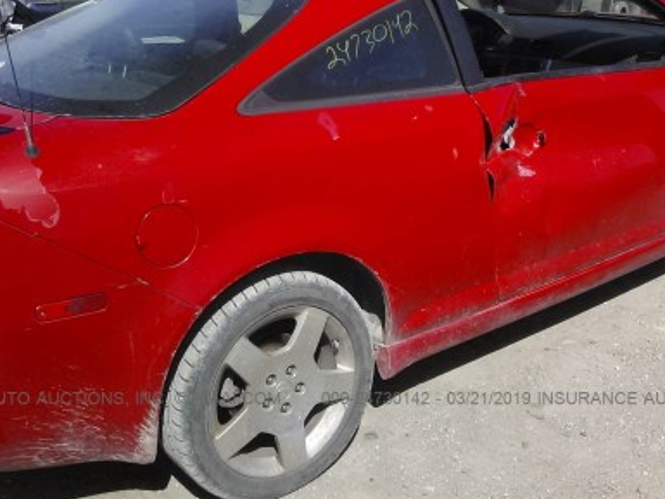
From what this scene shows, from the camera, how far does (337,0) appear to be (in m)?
2.71

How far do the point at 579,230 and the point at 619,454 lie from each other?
0.83 metres

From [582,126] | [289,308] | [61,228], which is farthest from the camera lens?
[582,126]

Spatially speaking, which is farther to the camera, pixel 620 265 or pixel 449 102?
pixel 620 265

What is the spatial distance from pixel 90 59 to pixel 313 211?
0.90 meters

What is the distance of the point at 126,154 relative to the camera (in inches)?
89.0

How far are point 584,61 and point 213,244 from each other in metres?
2.24

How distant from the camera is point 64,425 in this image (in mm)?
2346

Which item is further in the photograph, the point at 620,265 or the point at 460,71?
the point at 620,265

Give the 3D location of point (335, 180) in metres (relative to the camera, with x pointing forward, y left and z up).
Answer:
(2.59, -0.01, 0.21)

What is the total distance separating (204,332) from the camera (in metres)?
2.44

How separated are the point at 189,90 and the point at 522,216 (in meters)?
1.29

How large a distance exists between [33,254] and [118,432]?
58 centimetres

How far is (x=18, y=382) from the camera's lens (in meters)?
2.22

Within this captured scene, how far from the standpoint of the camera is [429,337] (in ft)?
9.93

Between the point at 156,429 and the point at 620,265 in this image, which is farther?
the point at 620,265

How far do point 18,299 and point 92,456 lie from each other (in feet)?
1.83

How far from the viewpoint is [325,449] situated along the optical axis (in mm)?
2831

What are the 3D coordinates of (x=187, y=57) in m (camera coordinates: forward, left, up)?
(2.60, 0.44, 0.58)

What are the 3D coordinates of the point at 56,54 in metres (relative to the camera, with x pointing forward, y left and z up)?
(2.88, 0.93, 0.65)

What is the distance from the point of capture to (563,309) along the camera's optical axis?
395 centimetres

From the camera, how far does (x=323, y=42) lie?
8.68 ft

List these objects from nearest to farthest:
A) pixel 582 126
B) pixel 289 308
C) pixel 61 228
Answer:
pixel 61 228 → pixel 289 308 → pixel 582 126
